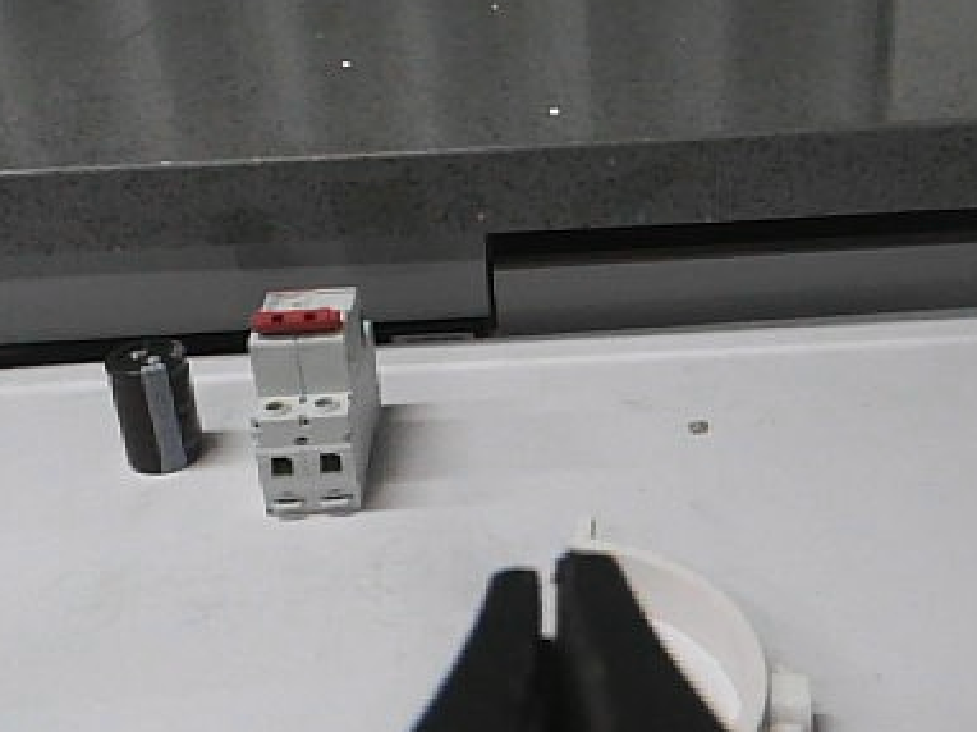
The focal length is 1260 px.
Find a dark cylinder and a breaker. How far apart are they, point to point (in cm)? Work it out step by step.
Dark cylinder: at (154, 408), depth ≈ 47.7 cm
Breaker: at (313, 403), depth ≈ 45.1 cm
Offset across the image ≈ 6.4 cm
Depth offset = 47.7 - 45.1 = 2.6 cm
Distance = √(offset across the image² + depth offset²) = √(6.4² + 2.6²) = 6.9 cm
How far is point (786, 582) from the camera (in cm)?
41.2
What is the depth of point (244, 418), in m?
0.526
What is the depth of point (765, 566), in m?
0.420
